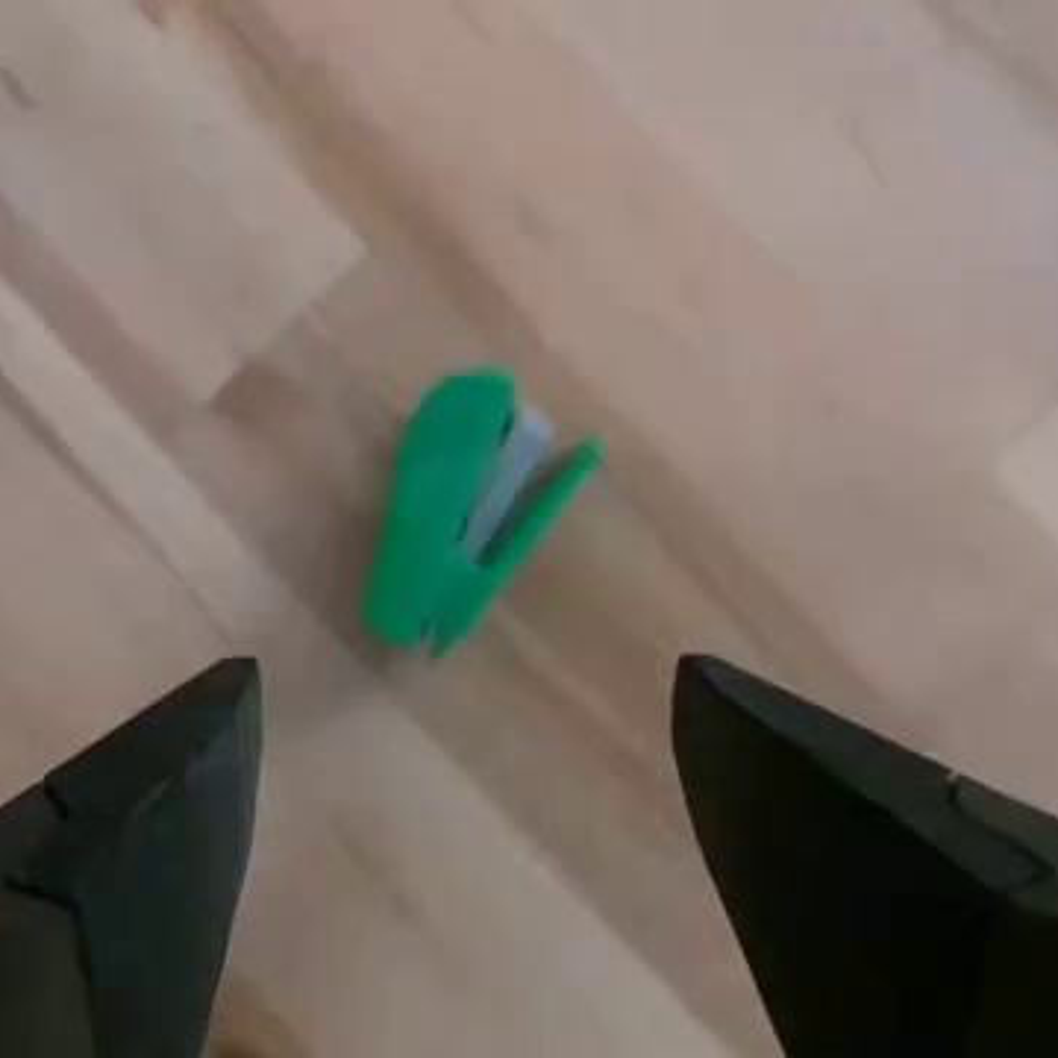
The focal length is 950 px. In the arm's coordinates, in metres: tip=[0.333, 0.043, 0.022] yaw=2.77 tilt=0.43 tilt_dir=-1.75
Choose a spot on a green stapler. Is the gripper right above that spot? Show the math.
Green stapler: at (468, 551)
Where the gripper would land: (479, 667)
Offset right in the picture ~ -0.001 m
Offset up in the picture ~ 0.017 m
Picture right, in the arm's axes = (cos(yaw), sin(yaw)) = (cos(2.77), sin(2.77)) = (-0.932, 0.363)
Picture up, in the arm's axes = (-sin(yaw), cos(yaw)) = (-0.363, -0.932)
Move = offset right * picture right + offset up * picture up = -0.001 * (-0.932, 0.363) + 0.017 * (-0.363, -0.932) = (-0.005, -0.016) m
Target = tip + move = (0.333, 0.043) + (-0.005, -0.016) = (0.328, 0.027) m
Distance to move = sqrt((-0.005)**2 + (-0.016)**2) = 0.017 m
Lined up (within 0.02 m)? 0.017 < 0.02, so yes
